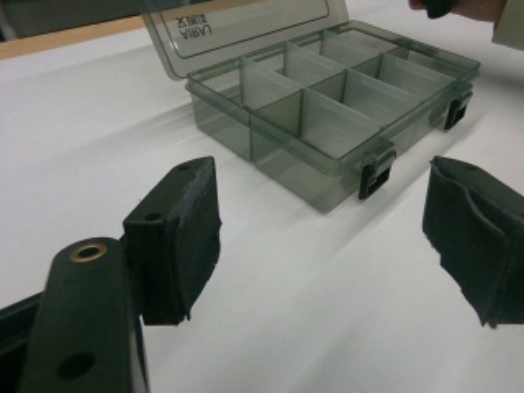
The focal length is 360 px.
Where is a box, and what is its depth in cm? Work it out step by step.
Position in the image: (262, 71)
Opposite edges: (146, 22), (415, 143)
Apparent size = sqrt((415 - 146)^2 + (143 - 22)^2) = 295 px
True size ≈ 19.9 cm
Depth = focal length * true size / apparent size = 360 * 19.9 / 295 = 24.3 cm
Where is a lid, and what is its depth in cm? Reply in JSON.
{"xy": [205, 31], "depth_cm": 25.3}
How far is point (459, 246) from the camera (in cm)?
8.8
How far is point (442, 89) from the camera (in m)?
0.243
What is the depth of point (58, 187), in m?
0.207
